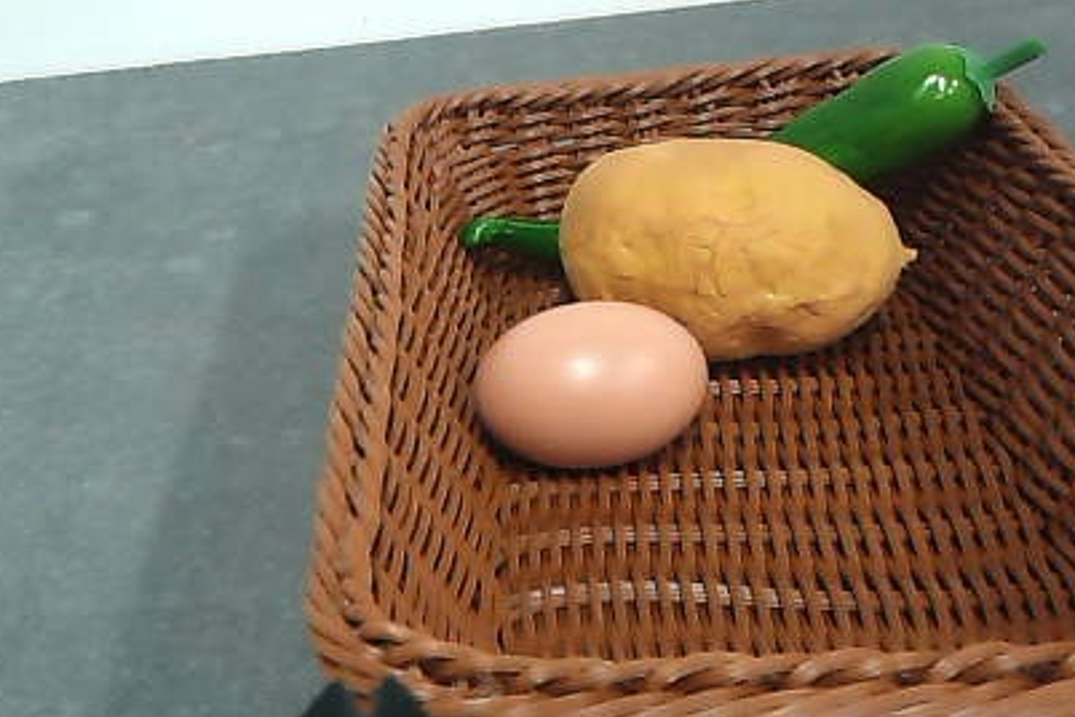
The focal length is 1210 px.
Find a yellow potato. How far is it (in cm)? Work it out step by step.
Location: (752, 242)
Opposite edges: (584, 174), (875, 308)
Size in the image = √((875 − 584)² + (308 − 174)²) = 320 px
Actual size ≈ 8.8 cm
Distance from the camera = focal length × actual size / size in the image = 1210 × 8.8 / 320 = 33.3 cm
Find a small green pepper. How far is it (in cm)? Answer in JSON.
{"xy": [929, 94], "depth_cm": 35.9}
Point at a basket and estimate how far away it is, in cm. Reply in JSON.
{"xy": [899, 584], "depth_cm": 27.9}
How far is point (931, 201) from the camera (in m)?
0.381
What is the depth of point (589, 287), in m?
0.346
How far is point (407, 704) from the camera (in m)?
0.114
